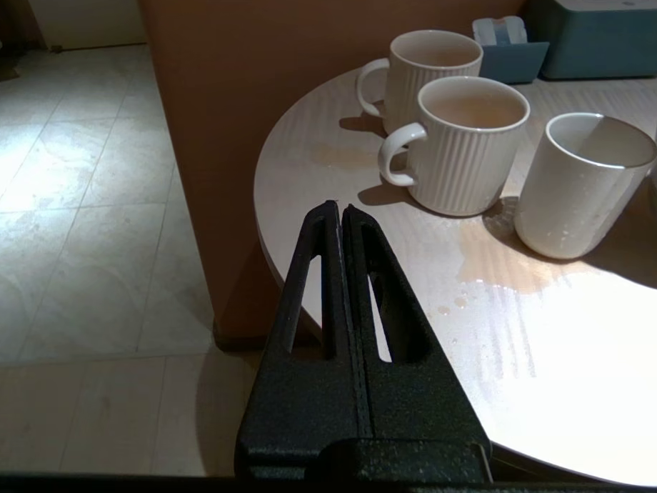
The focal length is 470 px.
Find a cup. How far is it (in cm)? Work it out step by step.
Location: (581, 204)
Endpoints: (556, 258), (610, 117)
Size in the image = √((610 - 556)² + (258 - 117)²) = 151 px
Physical size ≈ 12.0 cm
Distance from the camera = focal length · physical size / size in the image = 470 · 12.0 / 151 = 37.4 cm
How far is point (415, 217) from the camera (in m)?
0.440
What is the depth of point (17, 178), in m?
1.714
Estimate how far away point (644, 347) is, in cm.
32.9
